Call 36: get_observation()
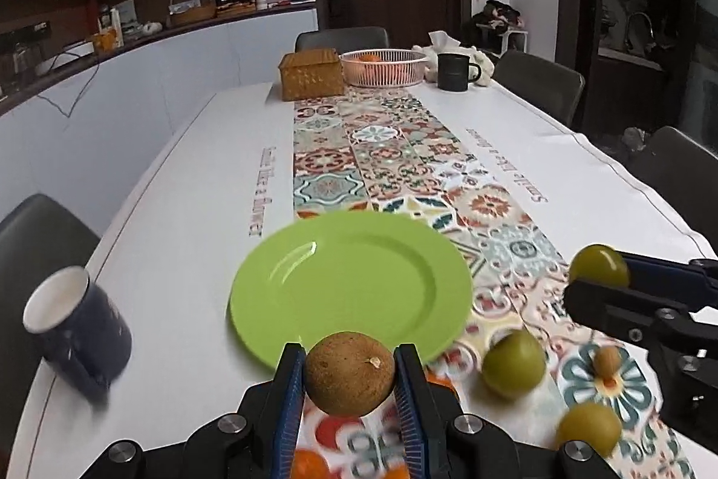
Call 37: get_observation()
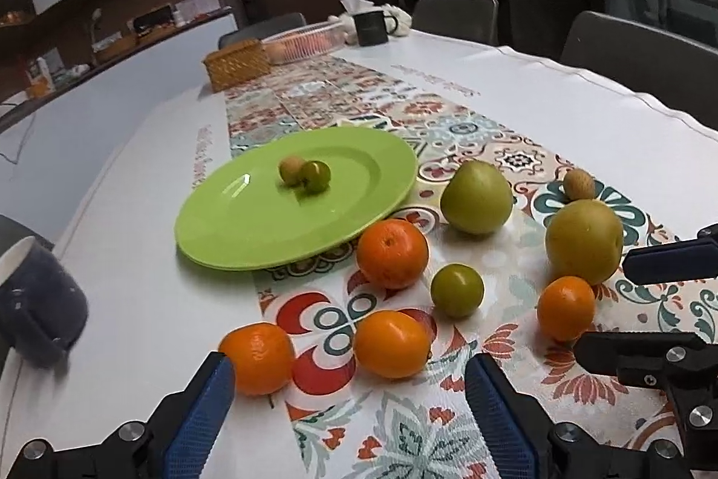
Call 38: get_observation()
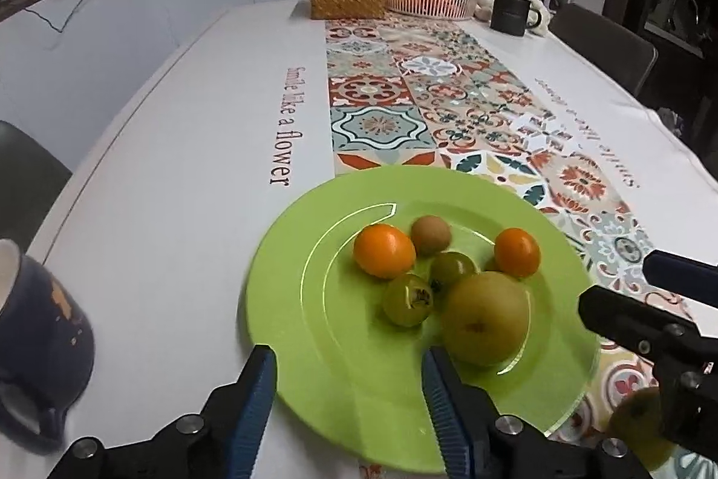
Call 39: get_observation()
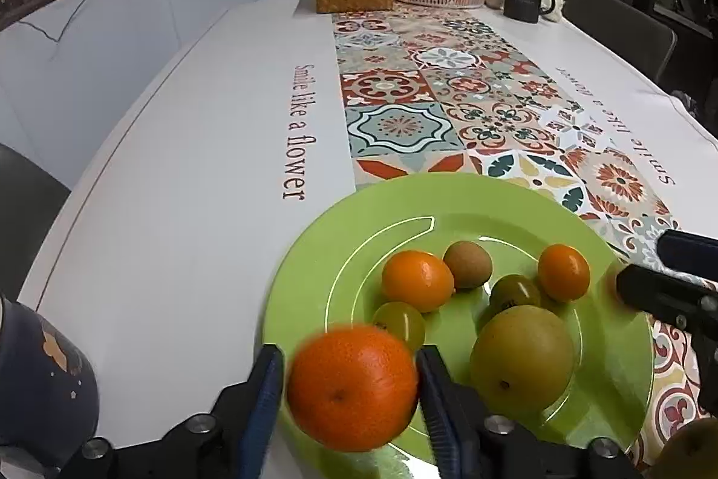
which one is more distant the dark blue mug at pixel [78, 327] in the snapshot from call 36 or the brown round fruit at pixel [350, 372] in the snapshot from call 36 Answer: The dark blue mug
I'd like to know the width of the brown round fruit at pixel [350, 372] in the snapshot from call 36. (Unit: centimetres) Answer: 2.5 cm
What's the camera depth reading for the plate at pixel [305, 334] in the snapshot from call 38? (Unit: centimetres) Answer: 20.0 cm
